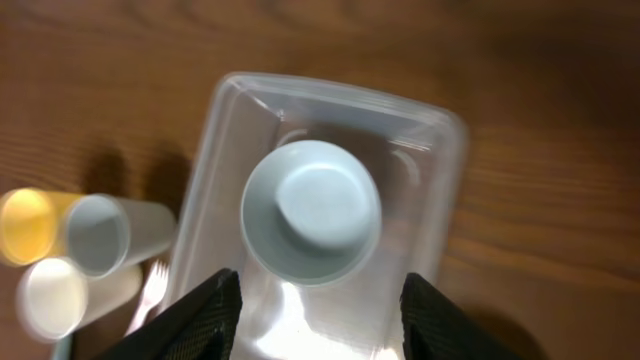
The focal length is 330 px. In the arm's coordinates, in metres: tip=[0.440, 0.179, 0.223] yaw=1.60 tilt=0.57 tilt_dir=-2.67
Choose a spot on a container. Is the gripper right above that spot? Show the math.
Container: at (330, 321)
Where the gripper would land: (375, 239)
Gap right in the image ≈ -0.051 m
Gap up in the image ≈ -0.090 m
Image right, in the arm's axes = (cos(yaw), sin(yaw)) = (cos(1.60), sin(1.60)) = (-0.029, 1.000)
Image up, in the arm's axes = (-sin(yaw), cos(yaw)) = (-1.000, -0.029)
Move = gap right × image right + gap up × image up = -0.051 × (-0.029, 1.000) + (-0.090) × (-1.000, -0.029) = (0.091, -0.048) m
Target = tip + move = (0.440, 0.179) + (0.091, -0.048) = (0.531, 0.131) m
Length of the move = √(0.091² + (-0.048)²) = 0.103 m
Lined up (within 0.02 m)? 0.103 ≥ 0.02, so no
